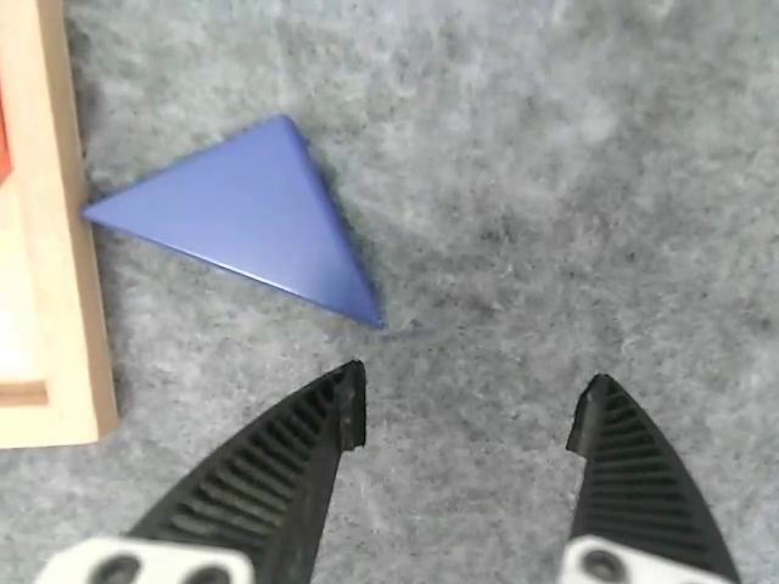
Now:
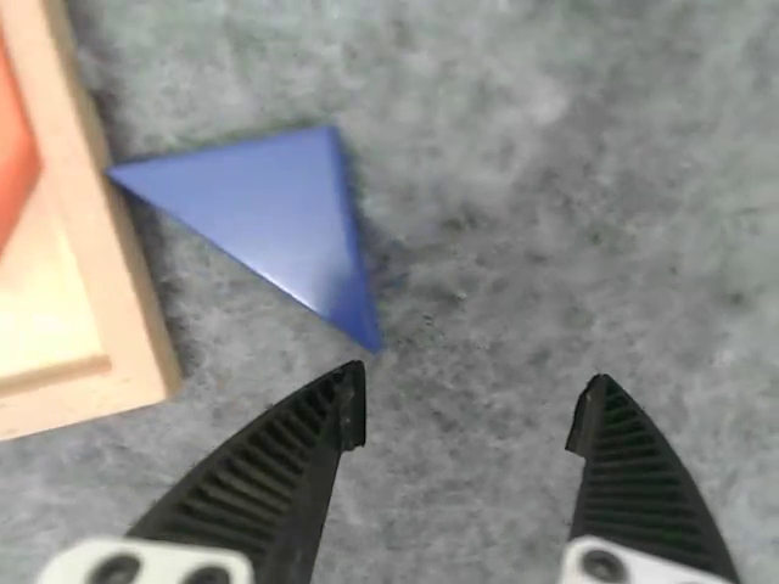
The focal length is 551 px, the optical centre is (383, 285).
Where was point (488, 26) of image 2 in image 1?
[540, 43]
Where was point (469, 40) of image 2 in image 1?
[520, 56]
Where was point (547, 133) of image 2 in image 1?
[591, 151]
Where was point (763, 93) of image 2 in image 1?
out of view
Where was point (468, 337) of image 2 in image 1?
[499, 348]
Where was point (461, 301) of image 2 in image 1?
[496, 312]
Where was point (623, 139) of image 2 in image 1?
[665, 162]
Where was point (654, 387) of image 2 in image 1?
[679, 407]
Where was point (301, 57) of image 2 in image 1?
[353, 64]
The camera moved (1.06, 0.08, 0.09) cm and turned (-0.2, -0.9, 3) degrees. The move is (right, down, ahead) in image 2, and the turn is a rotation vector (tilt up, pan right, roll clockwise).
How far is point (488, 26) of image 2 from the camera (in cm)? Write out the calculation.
Same point in image 1: (540, 43)
Lens distortion: small
Without the rotation = (540, 43) rotated by (0.2, 0.9, -3) degrees = (537, 31)
Disparity in x = 537 - 488 = 49 px
Pixels from centre = 537 - 383 = 154 px
Depth = (focal length * move right - pixels from centre * move ahead) / disparity = (551 * 1.06 - 154 * 0.09) / 49 = (584.06 - 13.86) / 49 = 570.2 / 49 = 11.6 cm
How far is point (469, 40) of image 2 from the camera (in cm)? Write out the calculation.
Same point in image 1: (520, 56)
Lens distortion: small
Without the rotation = (520, 56) rotated by (0.2, 0.9, -3) degrees = (517, 46)
Disparity in x = 517 - 469 = 48 px
Pixels from centre = 517 - 383 = 134 px
Depth = (focal length * move right - pixels from centre * move ahead) / disparity = (551 * 1.06 - 134 * 0.09) / 48 = (584.06 - 12.06) / 48 = 572 / 48 = 11.9 cm
